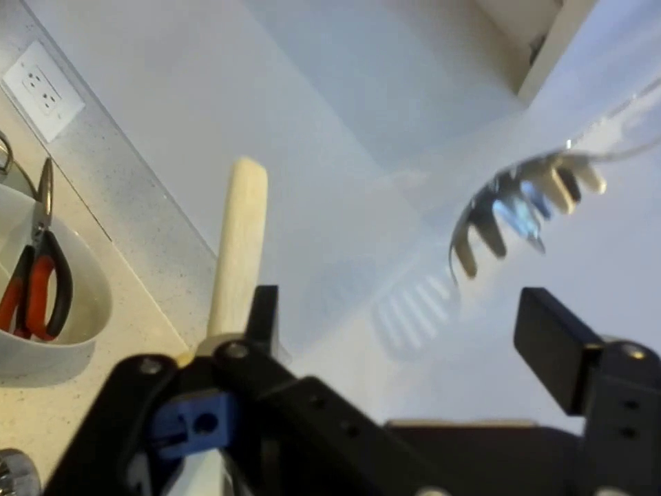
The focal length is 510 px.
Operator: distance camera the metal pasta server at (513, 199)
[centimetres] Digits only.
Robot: 26
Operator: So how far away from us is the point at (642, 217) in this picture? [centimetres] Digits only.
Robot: 55
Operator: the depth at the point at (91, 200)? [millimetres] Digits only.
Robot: 670
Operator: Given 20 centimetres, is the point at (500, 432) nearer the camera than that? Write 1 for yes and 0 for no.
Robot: 1
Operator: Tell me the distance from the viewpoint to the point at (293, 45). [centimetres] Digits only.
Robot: 62
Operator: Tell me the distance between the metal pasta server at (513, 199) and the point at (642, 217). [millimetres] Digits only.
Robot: 377
